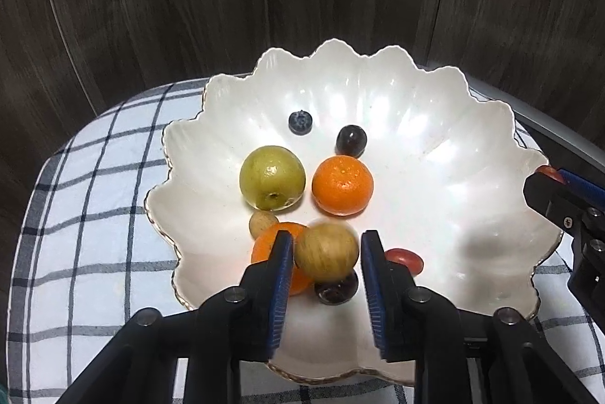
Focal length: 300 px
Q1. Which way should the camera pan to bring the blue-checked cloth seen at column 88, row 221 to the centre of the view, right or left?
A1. Left

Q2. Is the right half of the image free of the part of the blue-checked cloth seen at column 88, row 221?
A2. Yes

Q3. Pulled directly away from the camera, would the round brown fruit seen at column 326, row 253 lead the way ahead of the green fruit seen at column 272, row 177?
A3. No

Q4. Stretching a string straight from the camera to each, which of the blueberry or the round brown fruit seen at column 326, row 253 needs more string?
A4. The blueberry

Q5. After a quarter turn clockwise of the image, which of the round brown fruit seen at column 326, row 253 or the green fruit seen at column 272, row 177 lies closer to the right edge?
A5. The green fruit

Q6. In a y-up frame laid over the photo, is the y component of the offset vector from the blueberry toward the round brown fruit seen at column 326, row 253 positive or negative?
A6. Negative

